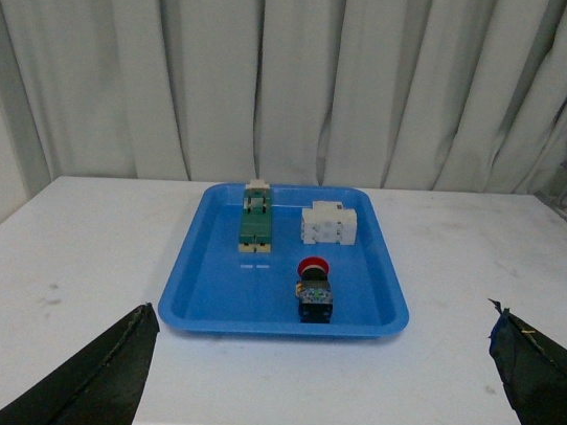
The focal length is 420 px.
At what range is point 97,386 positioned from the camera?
73 mm

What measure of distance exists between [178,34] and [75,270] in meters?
0.36

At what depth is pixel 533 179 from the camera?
2.404 ft

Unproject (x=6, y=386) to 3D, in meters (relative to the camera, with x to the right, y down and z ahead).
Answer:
(-0.255, 0.161, 0.377)

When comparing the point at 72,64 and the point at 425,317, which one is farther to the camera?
the point at 72,64

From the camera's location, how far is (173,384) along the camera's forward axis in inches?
15.07

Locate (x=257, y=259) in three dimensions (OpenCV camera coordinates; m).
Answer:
(-0.034, 0.062, 0.558)

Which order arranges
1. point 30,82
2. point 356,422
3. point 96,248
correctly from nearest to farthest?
point 356,422, point 96,248, point 30,82

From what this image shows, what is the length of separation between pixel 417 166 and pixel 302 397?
0.48m

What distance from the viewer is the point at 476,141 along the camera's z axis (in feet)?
2.25

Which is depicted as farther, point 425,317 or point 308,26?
point 308,26

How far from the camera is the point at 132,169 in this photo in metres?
0.76

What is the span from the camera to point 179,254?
0.51 m

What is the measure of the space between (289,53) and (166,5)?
0.610ft

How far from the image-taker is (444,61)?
62.3 centimetres

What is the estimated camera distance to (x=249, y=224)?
0.58 m

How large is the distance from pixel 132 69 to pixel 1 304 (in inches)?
14.71
